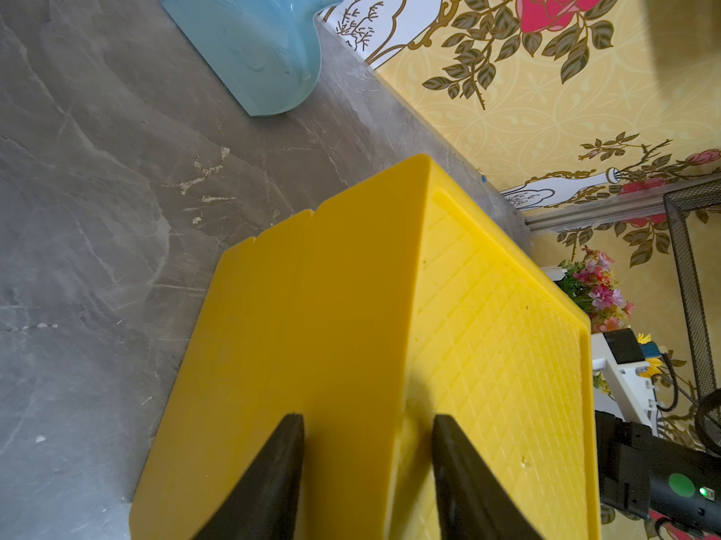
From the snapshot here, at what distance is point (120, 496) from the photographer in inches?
8.17

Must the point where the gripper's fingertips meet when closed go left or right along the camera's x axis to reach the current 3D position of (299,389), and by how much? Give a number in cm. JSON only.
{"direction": "left", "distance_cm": 2.1}

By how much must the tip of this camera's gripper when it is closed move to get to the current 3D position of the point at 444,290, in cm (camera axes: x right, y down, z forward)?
(2.8, -4.2, 0.3)

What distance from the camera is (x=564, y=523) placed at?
0.14 metres

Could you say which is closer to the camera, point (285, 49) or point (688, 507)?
point (688, 507)

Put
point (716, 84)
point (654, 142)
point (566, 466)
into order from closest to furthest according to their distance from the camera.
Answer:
point (566, 466) < point (716, 84) < point (654, 142)

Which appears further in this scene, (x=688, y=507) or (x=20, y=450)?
(x=688, y=507)

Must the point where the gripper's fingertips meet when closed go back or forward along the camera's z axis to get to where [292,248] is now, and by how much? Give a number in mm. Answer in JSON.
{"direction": "forward", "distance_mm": 51}

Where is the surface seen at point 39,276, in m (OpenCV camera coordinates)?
(-0.203, 0.003, 0.192)

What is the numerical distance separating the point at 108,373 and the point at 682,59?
0.68 metres

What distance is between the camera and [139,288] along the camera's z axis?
225 millimetres

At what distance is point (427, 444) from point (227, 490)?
0.272 feet

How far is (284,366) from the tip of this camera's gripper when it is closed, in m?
0.04

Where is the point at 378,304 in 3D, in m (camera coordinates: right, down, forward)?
(0.006, 0.010, 0.091)

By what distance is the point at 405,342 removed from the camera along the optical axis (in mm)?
79

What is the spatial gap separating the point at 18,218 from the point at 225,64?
19.7 centimetres

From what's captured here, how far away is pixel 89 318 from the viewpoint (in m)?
0.20

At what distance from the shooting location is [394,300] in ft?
0.28

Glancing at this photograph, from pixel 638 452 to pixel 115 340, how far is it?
1.343 feet

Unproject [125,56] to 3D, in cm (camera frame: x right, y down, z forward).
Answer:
(-18.3, -15.6, 23.1)

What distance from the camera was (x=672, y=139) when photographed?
1.582 feet

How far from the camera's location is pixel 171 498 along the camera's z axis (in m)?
0.16

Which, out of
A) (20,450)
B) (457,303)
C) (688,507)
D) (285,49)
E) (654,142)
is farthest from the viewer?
(654,142)

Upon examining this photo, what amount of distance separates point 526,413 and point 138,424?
0.815ft

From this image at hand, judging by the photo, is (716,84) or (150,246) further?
(716,84)

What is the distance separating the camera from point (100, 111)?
0.22m

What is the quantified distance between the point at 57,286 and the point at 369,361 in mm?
228
